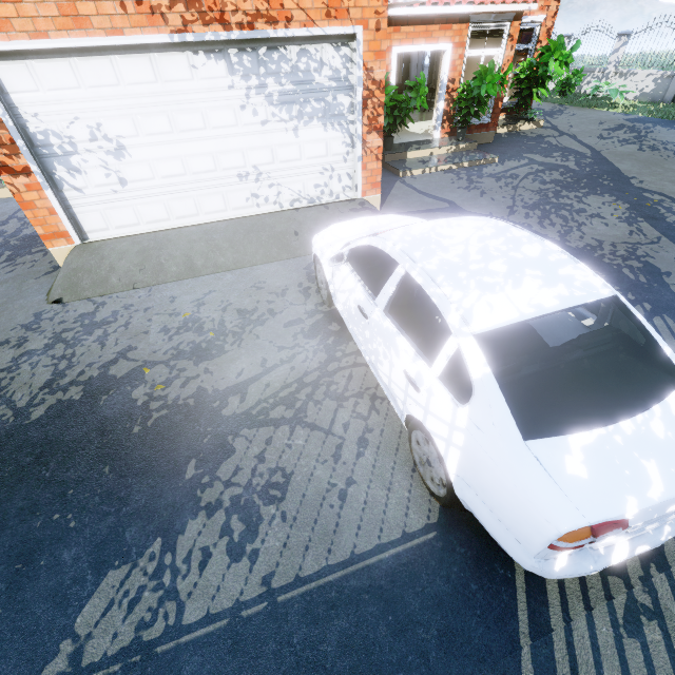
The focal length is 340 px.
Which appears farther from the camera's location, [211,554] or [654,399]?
[211,554]

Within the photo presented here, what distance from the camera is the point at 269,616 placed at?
7.02 feet

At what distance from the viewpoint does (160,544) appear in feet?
8.13

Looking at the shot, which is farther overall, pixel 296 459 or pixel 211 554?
pixel 296 459

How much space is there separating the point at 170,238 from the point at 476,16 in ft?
32.2

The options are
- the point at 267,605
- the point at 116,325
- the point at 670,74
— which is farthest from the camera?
the point at 670,74

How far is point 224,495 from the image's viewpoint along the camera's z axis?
2734 millimetres

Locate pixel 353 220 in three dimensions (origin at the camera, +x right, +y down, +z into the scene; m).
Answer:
(0.23, -1.63, 4.71)

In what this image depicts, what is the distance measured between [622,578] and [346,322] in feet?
9.74

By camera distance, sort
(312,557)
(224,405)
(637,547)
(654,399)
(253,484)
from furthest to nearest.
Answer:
(224,405) → (253,484) → (312,557) → (654,399) → (637,547)

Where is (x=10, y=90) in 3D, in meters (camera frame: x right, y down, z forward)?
(-4.32, -3.26, 4.45)

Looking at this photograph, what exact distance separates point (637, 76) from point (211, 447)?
23.4 m

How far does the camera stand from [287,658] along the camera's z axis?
199 cm

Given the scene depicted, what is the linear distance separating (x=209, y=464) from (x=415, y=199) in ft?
22.5

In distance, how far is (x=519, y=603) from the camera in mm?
2137

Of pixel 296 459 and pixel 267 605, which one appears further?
pixel 296 459

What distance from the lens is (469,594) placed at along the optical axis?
218 cm

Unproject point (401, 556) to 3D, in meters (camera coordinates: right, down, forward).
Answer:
(0.45, 1.53, 2.36)

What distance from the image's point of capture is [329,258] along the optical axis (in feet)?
11.2

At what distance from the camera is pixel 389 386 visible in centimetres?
298

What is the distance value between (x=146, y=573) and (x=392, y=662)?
5.63 feet

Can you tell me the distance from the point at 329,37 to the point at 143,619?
7186mm

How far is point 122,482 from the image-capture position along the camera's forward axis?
2852 mm
